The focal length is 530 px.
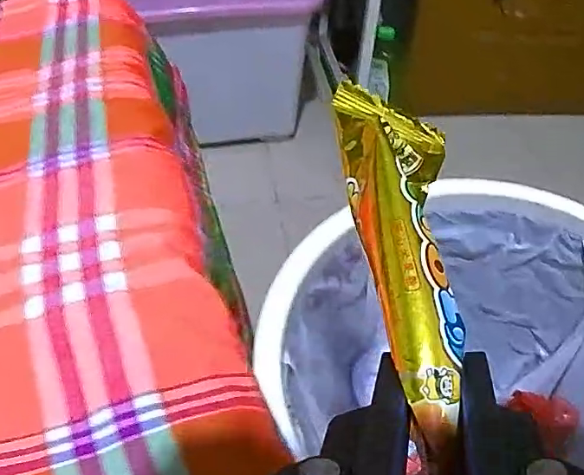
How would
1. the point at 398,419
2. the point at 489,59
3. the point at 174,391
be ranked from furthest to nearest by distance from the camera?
1. the point at 489,59
2. the point at 174,391
3. the point at 398,419

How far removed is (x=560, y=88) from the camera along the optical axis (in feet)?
3.836

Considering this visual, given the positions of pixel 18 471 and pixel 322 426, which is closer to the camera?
pixel 18 471

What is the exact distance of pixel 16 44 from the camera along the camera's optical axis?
329 mm

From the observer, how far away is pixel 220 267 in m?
0.255

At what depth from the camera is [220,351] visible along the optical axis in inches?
7.09

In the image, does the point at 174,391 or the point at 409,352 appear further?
the point at 174,391

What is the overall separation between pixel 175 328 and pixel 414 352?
0.100m

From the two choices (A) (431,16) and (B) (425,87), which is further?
(B) (425,87)

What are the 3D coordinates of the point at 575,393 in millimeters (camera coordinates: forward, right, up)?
(309, 184, -107)

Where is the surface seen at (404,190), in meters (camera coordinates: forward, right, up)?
(0.128, 0.027, 0.012)

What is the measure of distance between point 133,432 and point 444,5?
104.1 centimetres

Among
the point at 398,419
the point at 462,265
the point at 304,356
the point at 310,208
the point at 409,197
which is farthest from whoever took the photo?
the point at 310,208

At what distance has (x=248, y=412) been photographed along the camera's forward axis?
16.5 centimetres

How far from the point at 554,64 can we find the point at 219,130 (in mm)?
790

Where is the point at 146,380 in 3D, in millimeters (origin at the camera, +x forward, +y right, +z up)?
(165, -49, -45)

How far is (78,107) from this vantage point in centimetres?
27.5

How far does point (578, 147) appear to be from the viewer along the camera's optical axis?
3.752 feet

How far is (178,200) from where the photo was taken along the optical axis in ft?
0.772

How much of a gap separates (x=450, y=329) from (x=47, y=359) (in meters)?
0.137

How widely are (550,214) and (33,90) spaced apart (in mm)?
326

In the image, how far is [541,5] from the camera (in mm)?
997

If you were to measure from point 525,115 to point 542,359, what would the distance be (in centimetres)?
104.6
